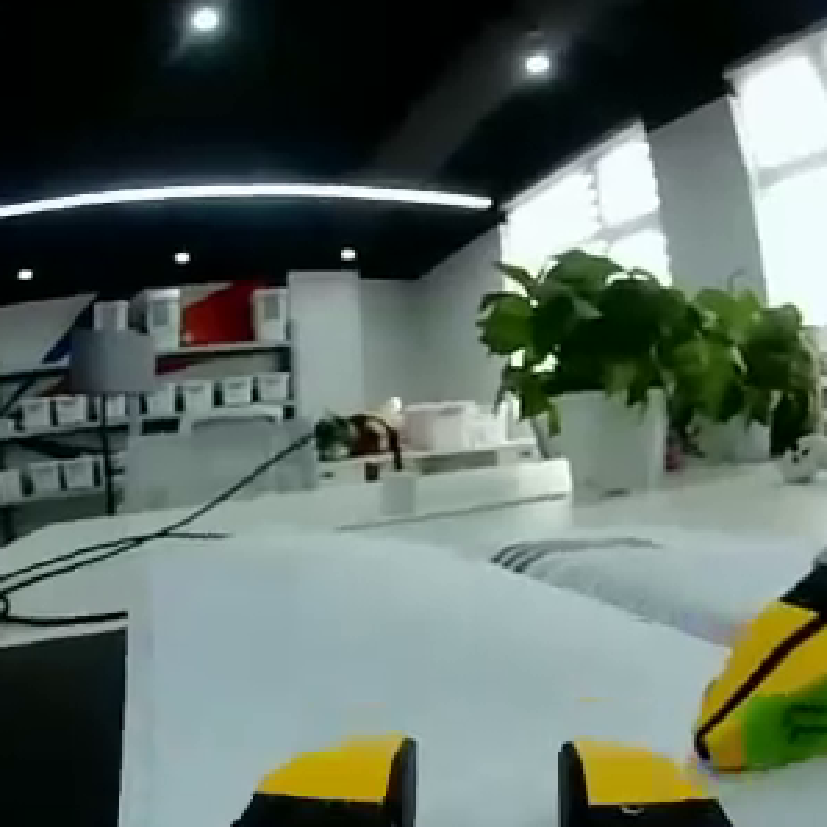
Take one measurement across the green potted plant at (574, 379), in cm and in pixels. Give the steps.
Real size: about 27.2 cm
Edges: (555, 448), (608, 258)
Apparent size = sqrt((608 - 555)^2 + (448 - 258)^2) = 197 px
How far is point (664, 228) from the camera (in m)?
2.95
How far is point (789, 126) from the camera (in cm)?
222.4
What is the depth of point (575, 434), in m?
0.76
